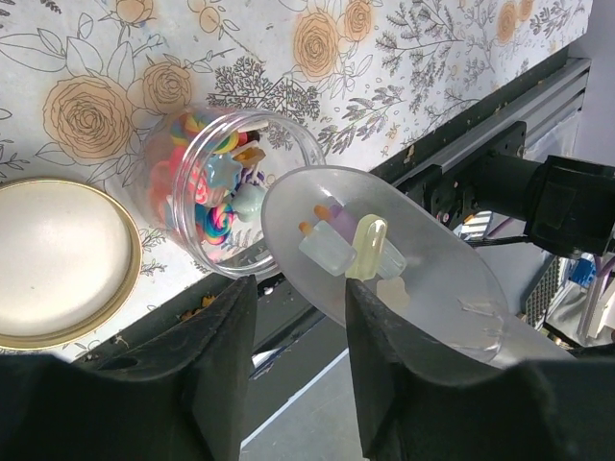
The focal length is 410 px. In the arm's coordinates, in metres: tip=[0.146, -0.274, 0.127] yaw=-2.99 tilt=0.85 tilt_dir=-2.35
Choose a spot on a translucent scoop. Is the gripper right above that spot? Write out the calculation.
Translucent scoop: pixel (455, 309)
Where the gripper would land: (159, 206)
Gap right in the image ≈ 0.049 m
Gap up in the image ≈ -0.012 m
Image right, in the arm's axes = (cos(yaw), sin(yaw)) = (cos(-2.99), sin(-2.99)) = (-0.989, -0.151)
Image up, in the arm's axes = (-sin(yaw), cos(yaw)) = (0.151, -0.989)
Move = gap right × image right + gap up × image up = 0.049 × (-0.989, -0.151) + (-0.012) × (0.151, -0.989) = (-0.050, 0.004) m
Goal = tip + move = (0.146, -0.274) + (-0.050, 0.004) = (0.096, -0.270) m
Distance to move = √((-0.050)² + 0.004²) = 0.050 m
Lined up (within 0.02 m)? 0.050 ≥ 0.02, so no
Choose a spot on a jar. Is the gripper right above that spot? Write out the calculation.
Jar: pixel (203, 172)
Where the gripper would land: (159, 206)
Gap right in the image ≈ 0.005 m
Gap up in the image ≈ 0.028 m
Image right, in the arm's axes = (cos(yaw), sin(yaw)) = (cos(-2.99), sin(-2.99)) = (-0.989, -0.151)
Image up, in the arm's axes = (-sin(yaw), cos(yaw)) = (0.151, -0.989)
Move = gap right × image right + gap up × image up = 0.005 × (-0.989, -0.151) + 0.028 × (0.151, -0.989) = (-0.001, -0.028) m
Goal = tip + move = (0.146, -0.274) + (-0.001, -0.028) = (0.145, -0.302) m
Distance to move = √((-0.001)² + (-0.028)²) = 0.028 m
Lined up (within 0.02 m)? 0.028 ≥ 0.02, so no
